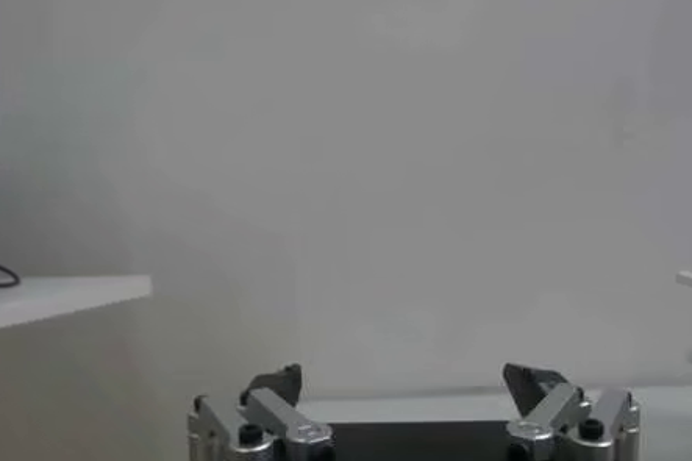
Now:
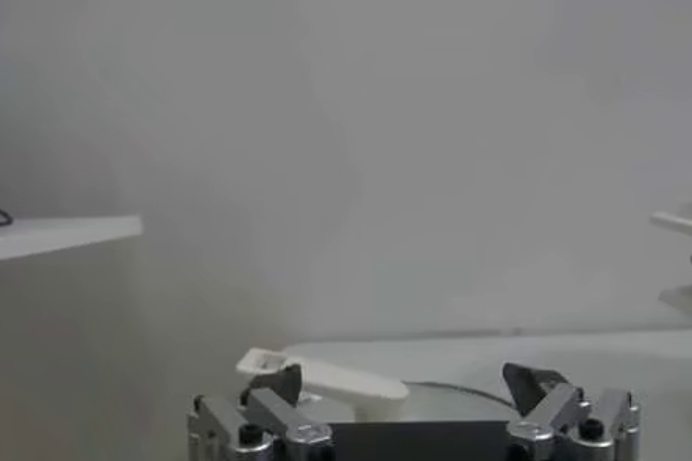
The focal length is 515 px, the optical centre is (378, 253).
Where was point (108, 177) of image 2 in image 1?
[116, 232]
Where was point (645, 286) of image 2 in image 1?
[663, 339]
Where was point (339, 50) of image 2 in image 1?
[348, 107]
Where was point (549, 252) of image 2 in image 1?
[562, 305]
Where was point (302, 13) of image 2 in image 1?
[311, 71]
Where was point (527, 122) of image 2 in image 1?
[536, 175]
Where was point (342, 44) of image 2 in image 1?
[351, 101]
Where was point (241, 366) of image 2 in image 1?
hidden
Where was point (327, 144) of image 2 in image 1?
[336, 198]
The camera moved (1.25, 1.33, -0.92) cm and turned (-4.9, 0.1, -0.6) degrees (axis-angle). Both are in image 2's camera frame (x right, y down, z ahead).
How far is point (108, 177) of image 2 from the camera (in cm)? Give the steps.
In image 1: (116, 232)
Lens distortion: small
Corrected for the turn = (116, 232) rotated by (4.9, -0.1, 0.6) degrees = (113, 185)
Shift in y = 185 - 177 = 8 px, too small to triangulate
Depth ≈ 74.2 cm
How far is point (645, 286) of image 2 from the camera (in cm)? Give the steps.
In image 1: (663, 339)
Lens distortion: small
Corrected for the turn = (663, 339) rotated by (4.9, -0.1, 0.6) degrees = (658, 297)
Shift in x = 658 - 645 = 13 px
Pixels from centre = 658 - 378 = 280 px
Depth = (focal length * move right - pixels from centre * move ahead) / shift = (515 * 1.25 - 280 * (-0.92)) / 13 = (643.75 - (-257.6)) / 13 = 901.35 / 13 = 69.3 cm
